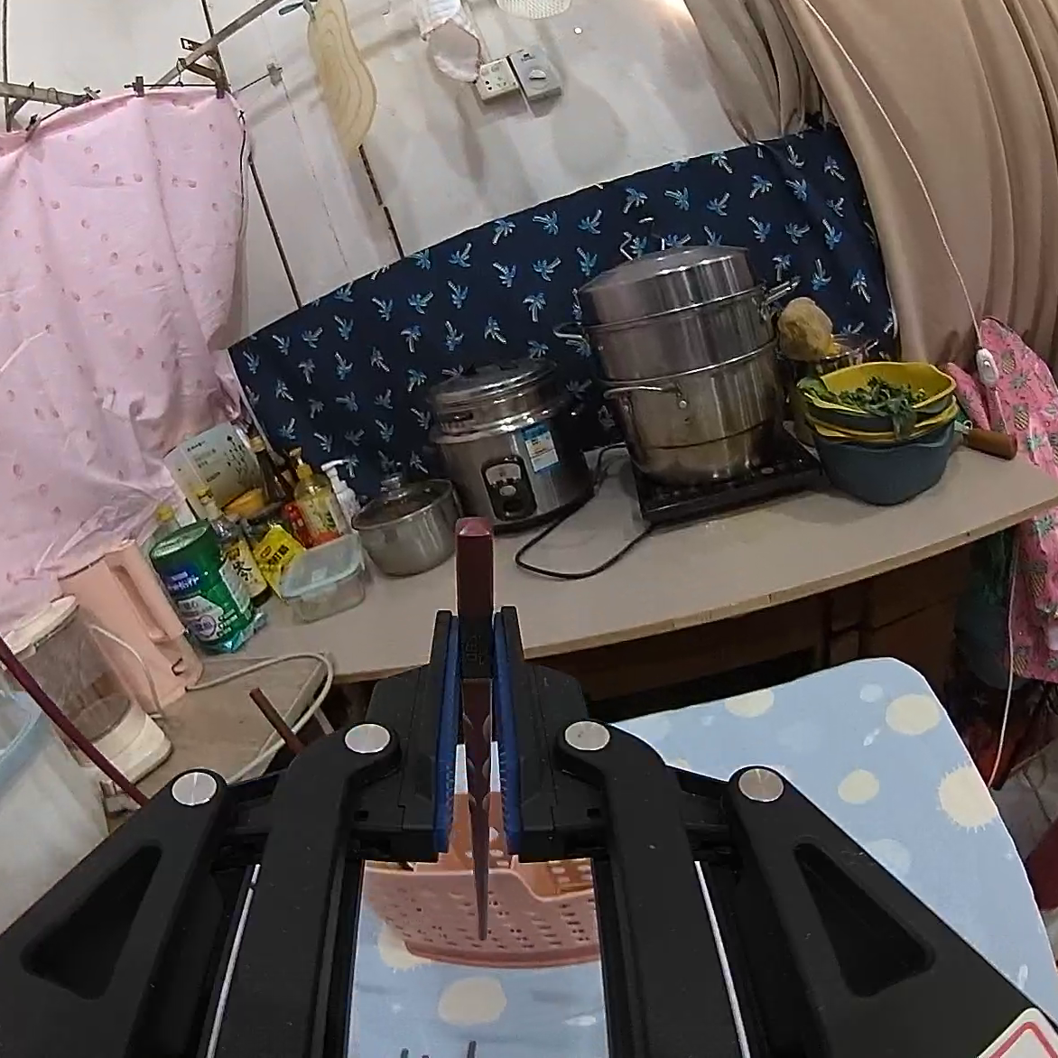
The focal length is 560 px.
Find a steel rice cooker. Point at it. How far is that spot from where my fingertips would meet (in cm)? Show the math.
Where the fingertips would meet: pixel (483, 645), depth ≈ 12.9 cm
Steel rice cooker: pixel (517, 468), depth ≈ 89.6 cm
Forward = object depth − fingertip depth = 89.6 − 12.9 = 76.7 cm
Right of the fingertips ≈ 6.1 cm
Down from the fingertips ≈ -7.2 cm
Straight-line distance = √(forward² + right² + down²) = √(76.7² + 6.1² + (-7.2)²) = 77.3 cm
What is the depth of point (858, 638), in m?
0.698
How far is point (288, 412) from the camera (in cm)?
128.0
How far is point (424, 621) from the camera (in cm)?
78.1
